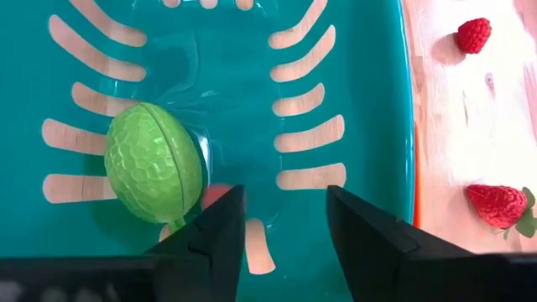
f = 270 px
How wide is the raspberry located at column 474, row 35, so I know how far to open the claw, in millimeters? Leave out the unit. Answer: 24
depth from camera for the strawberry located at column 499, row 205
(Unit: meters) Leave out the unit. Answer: 0.19
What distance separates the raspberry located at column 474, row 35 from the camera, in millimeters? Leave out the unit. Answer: 219
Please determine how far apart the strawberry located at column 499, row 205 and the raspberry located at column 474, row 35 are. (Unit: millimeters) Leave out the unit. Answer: 135
